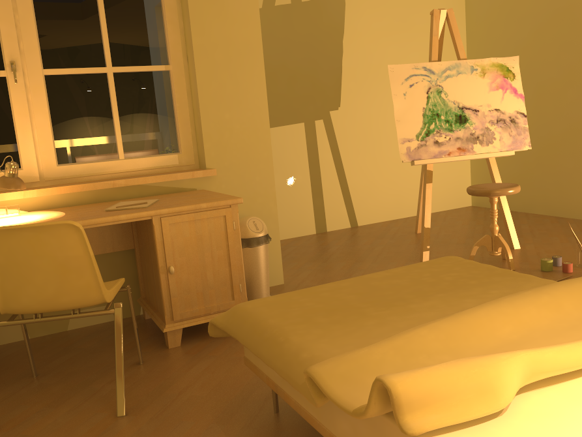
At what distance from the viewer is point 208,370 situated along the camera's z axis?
2654 millimetres

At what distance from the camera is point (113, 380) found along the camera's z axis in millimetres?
2634

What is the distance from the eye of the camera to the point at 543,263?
3.71 metres

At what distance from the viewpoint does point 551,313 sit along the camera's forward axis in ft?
5.73

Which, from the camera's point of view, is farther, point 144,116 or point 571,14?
point 571,14

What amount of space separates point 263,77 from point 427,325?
2508mm

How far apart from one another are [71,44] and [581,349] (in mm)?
3092

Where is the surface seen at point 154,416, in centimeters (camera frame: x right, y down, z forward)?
(-53, 77, 226)

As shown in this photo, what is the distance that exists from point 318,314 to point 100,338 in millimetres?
1707

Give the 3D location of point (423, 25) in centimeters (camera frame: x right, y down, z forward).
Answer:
(136, -198, 593)

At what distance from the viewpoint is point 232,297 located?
10.1 feet

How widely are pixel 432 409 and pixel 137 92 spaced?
2.88m

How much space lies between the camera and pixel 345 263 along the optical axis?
4373 millimetres

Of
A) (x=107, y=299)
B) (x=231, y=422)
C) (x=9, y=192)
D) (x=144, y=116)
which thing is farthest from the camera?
(x=144, y=116)

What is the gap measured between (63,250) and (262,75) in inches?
76.1

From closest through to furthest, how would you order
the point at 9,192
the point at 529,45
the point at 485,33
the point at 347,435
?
the point at 347,435 → the point at 9,192 → the point at 529,45 → the point at 485,33

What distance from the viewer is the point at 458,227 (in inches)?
210

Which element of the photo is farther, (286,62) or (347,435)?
(286,62)

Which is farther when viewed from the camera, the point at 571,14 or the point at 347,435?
the point at 571,14

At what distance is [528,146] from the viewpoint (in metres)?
4.35

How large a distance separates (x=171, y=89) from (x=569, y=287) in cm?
265

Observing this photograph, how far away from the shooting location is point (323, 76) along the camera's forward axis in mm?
5493

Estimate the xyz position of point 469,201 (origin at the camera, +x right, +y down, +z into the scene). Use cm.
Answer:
(201, -19, 646)
